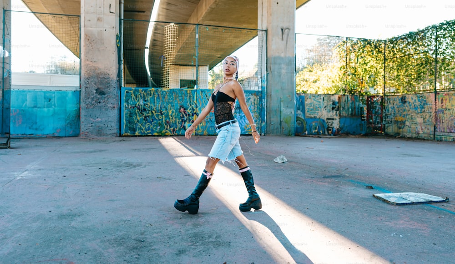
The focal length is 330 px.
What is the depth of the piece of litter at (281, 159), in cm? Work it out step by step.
Edge pixels: (273, 160), (286, 158)
Actual size ≈ 28.0 cm
Apparent size = √((286 - 273)² + (160 - 158)²) = 13 px
Distance = focal length · actual size / apparent size = 330 · 28.0 / 13 = 710.8 cm
